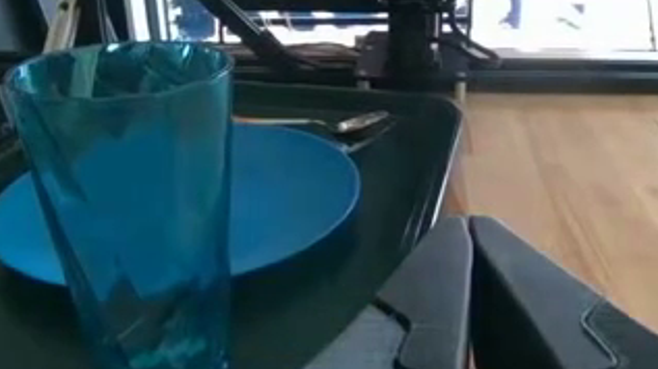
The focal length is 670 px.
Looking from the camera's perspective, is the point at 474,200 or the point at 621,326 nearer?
the point at 621,326

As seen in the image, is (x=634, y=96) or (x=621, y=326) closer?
(x=621, y=326)

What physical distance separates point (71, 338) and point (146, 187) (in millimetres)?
147

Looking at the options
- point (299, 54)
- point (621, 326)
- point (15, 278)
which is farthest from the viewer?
point (299, 54)

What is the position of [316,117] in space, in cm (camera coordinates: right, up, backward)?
(-1.0, 6.8, -67.3)

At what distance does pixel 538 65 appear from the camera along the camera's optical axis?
772mm

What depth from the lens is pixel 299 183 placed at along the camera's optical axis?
52.1cm

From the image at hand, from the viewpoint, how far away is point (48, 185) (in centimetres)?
27.7

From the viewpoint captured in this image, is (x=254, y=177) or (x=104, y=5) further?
(x=104, y=5)

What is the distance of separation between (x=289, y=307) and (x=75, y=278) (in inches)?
5.09

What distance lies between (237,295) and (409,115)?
315mm

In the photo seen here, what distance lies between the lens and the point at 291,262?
0.44 meters

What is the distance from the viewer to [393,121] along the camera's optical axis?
65.2 cm

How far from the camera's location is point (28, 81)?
28.5 cm

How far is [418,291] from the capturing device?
7.7cm

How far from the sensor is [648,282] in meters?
0.41

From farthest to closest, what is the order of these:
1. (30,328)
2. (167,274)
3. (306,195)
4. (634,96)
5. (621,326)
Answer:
(634,96), (306,195), (30,328), (167,274), (621,326)

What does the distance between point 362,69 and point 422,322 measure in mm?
687

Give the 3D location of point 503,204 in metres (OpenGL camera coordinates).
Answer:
(0.134, -0.015, -0.506)

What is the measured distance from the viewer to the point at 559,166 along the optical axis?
55.8cm

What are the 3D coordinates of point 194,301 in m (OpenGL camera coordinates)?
(-0.059, -0.052, -0.317)

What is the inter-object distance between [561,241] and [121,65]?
30.3 centimetres

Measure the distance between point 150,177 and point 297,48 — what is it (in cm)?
58.4
